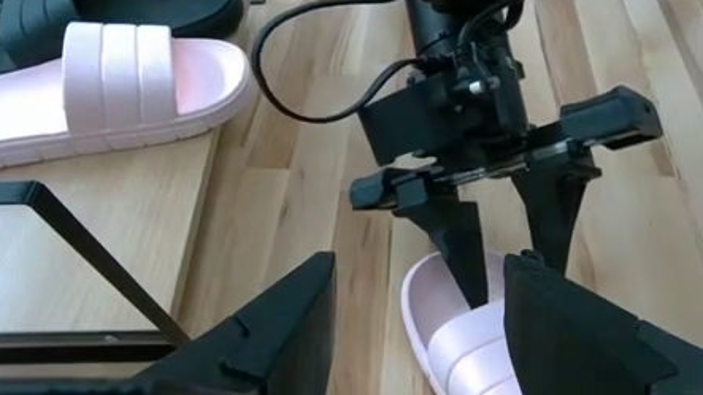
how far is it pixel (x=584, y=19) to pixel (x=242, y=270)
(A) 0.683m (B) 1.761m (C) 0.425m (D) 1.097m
C

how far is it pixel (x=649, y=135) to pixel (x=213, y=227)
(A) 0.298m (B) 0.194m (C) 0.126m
A

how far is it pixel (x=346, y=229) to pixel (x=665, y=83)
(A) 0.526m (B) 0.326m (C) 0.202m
B

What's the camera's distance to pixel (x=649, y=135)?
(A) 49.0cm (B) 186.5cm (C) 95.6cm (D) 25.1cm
D

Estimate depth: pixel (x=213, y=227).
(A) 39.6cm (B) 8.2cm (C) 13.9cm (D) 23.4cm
A

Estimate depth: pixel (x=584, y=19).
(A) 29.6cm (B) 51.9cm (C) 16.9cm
B

